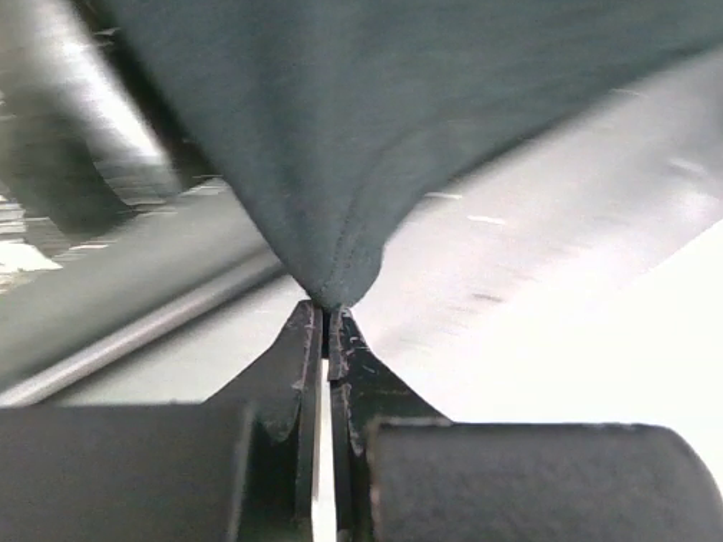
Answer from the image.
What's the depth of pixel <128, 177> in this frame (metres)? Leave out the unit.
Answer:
0.161
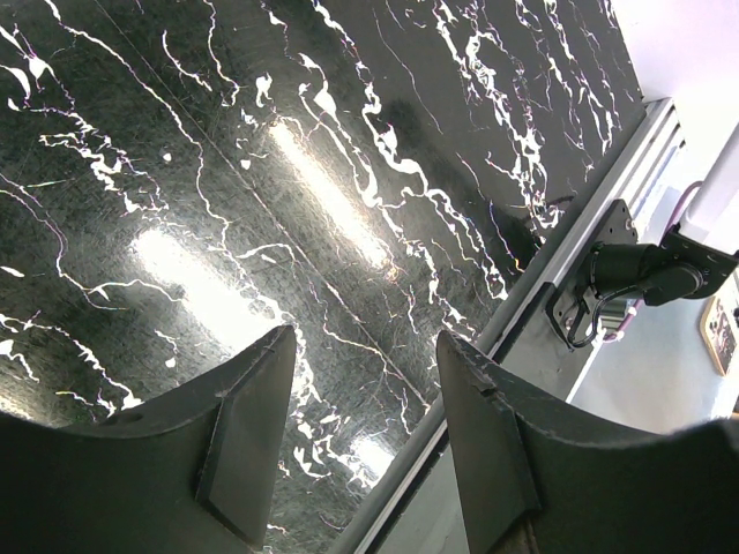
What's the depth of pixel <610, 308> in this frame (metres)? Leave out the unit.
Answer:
0.556
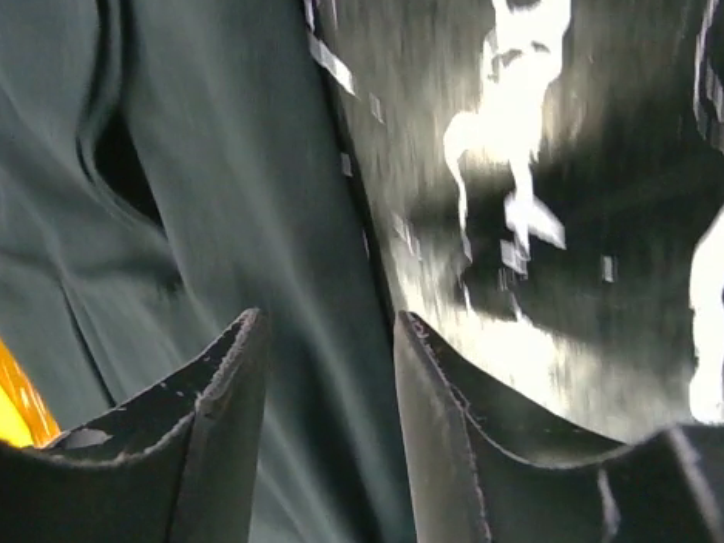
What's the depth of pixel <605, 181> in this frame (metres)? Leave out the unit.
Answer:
0.121
